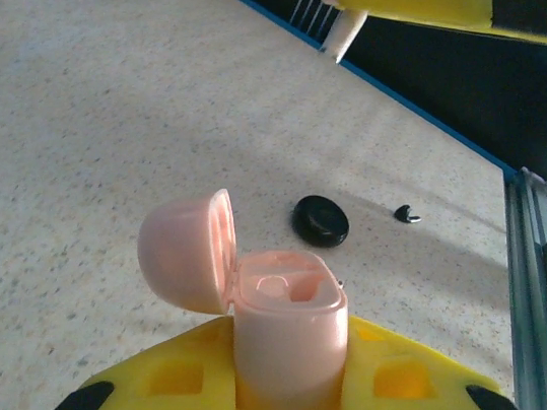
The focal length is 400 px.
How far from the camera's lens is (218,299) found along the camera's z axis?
66mm

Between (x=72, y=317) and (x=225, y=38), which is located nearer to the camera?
(x=72, y=317)

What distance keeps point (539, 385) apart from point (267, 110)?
1.204 feet

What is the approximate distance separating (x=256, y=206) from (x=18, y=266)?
0.170 metres

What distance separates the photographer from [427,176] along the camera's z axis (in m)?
0.491

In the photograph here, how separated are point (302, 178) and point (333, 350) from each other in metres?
0.323

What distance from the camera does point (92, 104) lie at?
0.336 metres

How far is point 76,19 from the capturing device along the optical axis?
1.369 feet

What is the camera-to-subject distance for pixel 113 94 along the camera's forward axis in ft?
1.162

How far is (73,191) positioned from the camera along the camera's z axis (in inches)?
10.53

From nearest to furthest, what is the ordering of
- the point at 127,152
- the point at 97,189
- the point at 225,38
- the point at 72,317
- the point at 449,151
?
the point at 72,317
the point at 97,189
the point at 127,152
the point at 225,38
the point at 449,151

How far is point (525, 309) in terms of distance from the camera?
40.7 centimetres

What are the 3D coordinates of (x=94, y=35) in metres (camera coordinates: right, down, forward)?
(-0.187, -0.178, 0.410)

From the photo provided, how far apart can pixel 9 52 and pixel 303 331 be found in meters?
0.392

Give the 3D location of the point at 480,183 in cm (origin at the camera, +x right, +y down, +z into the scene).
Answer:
(28.8, -3.0, 54.1)

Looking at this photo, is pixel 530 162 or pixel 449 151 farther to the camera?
pixel 530 162

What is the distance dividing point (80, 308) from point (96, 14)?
1.194 ft

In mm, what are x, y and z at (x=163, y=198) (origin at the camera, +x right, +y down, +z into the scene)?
(-81, -5, 295)

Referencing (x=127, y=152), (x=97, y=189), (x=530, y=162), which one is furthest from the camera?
(x=530, y=162)

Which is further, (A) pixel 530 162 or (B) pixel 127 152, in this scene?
(A) pixel 530 162

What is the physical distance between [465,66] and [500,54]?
0.051 metres

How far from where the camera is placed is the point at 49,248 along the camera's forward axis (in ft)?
0.766

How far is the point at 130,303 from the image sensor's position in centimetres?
23.0
